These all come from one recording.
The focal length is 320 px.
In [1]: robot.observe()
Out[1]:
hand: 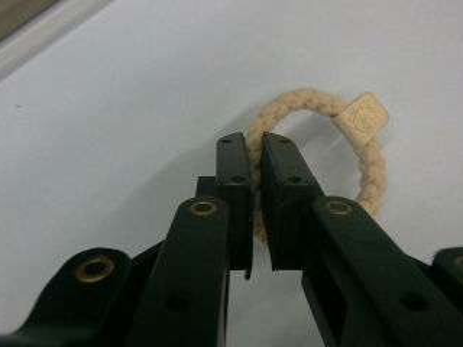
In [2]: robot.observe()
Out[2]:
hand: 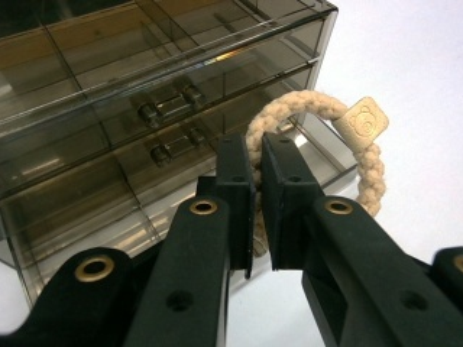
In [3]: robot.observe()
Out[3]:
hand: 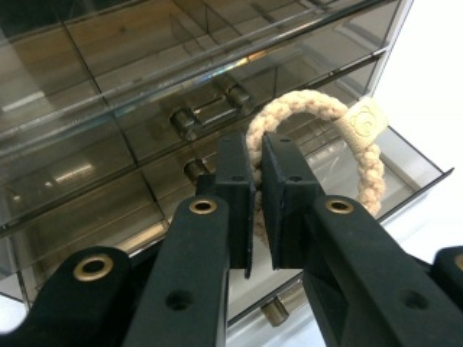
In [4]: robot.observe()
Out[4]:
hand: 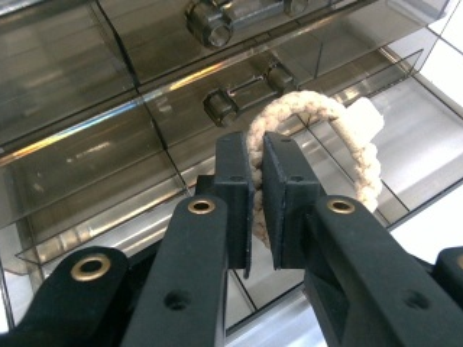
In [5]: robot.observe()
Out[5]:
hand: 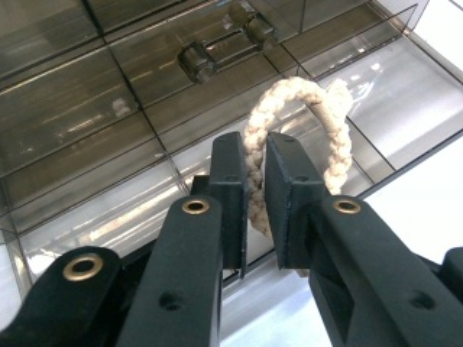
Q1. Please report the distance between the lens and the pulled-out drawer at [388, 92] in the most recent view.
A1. 0.162 m

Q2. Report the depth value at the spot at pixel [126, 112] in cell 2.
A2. 0.156 m

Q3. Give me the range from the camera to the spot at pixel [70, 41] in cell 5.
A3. 0.084 m

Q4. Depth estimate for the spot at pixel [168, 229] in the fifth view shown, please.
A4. 0.068 m

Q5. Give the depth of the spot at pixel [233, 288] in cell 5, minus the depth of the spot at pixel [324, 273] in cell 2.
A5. 0.053 m

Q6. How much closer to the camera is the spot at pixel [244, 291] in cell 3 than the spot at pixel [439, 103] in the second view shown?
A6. 0.143 m

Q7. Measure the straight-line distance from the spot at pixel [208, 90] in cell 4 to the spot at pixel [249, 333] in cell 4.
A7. 0.097 m

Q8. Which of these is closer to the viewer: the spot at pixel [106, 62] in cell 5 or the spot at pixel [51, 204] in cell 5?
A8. the spot at pixel [106, 62] in cell 5

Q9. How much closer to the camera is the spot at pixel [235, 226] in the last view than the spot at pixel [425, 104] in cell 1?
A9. 0.051 m

